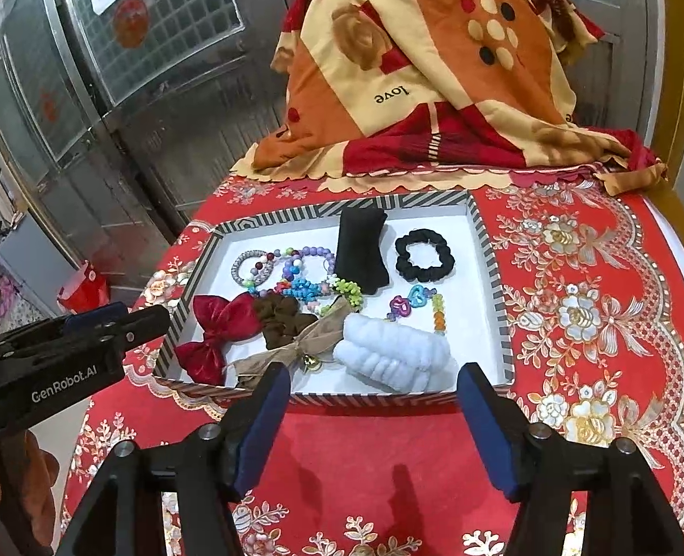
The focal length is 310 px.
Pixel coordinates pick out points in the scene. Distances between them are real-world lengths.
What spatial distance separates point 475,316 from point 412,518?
0.583 feet

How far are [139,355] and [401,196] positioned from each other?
1.263 ft

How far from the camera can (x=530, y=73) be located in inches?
14.38

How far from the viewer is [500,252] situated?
0.987 ft

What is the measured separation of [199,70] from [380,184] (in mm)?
663

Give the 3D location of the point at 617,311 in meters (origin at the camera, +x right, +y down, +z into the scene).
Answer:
(0.263, 0.030, 0.214)

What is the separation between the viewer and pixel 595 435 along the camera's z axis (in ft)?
0.522

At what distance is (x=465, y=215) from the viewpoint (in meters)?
0.344

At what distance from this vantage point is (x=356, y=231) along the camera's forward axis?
0.321 meters

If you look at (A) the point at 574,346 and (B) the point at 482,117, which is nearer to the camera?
(A) the point at 574,346

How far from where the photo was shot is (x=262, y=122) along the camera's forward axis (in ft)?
2.502

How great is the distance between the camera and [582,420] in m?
0.172

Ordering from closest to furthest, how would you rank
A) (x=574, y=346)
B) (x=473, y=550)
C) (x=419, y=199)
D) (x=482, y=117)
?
(x=473, y=550), (x=574, y=346), (x=419, y=199), (x=482, y=117)

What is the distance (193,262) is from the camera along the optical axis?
436 millimetres

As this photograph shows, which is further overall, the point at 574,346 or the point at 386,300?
the point at 386,300

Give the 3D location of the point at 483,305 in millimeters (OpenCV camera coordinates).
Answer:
(128, 24, 263)

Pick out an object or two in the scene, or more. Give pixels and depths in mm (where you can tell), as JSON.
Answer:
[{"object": "red velvet bow", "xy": [214, 330], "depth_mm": 303}, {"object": "white fluffy band", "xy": [397, 355]}, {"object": "brown scrunchie", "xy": [280, 320], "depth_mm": 288}, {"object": "shallow striped-rim box", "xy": [493, 283], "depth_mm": 247}, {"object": "black scrunchie", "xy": [425, 255], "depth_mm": 320}]

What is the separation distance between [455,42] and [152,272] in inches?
68.74
